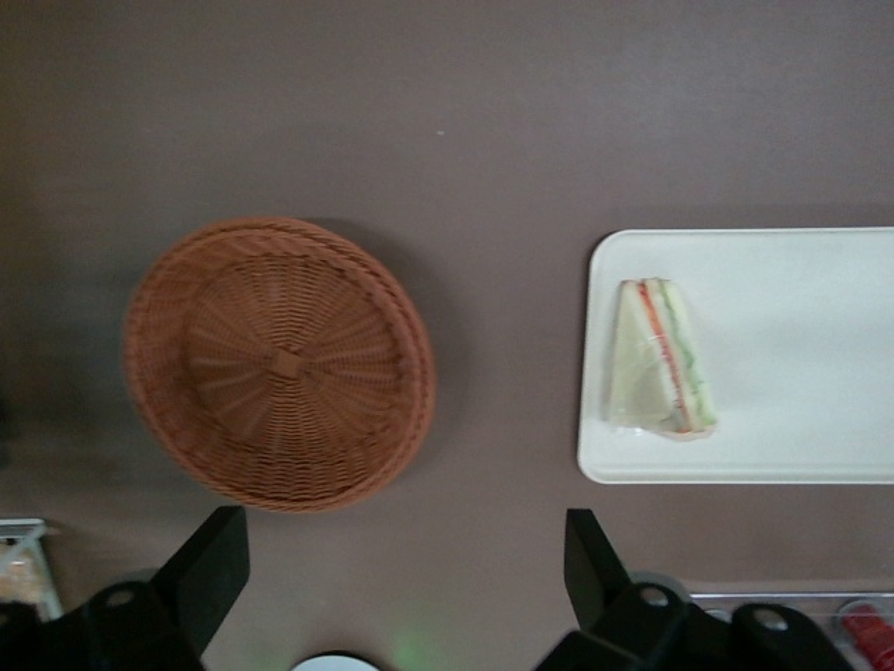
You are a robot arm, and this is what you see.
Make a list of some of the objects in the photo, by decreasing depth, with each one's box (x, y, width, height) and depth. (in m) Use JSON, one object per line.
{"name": "brown wicker basket", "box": [124, 218, 310, 294], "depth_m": 0.539}
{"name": "white rectangular tray", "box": [578, 228, 316, 256], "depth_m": 0.524}
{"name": "wrapped sandwich", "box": [608, 278, 109, 162], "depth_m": 0.467}

